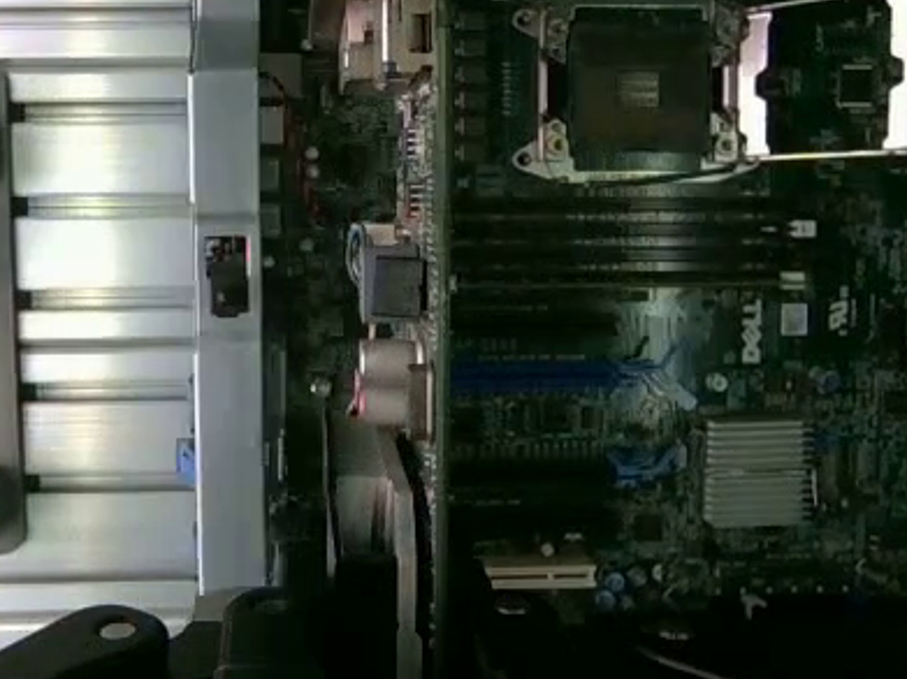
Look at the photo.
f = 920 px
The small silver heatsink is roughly 4.5 cm across.
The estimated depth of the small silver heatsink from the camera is 37.5 cm.
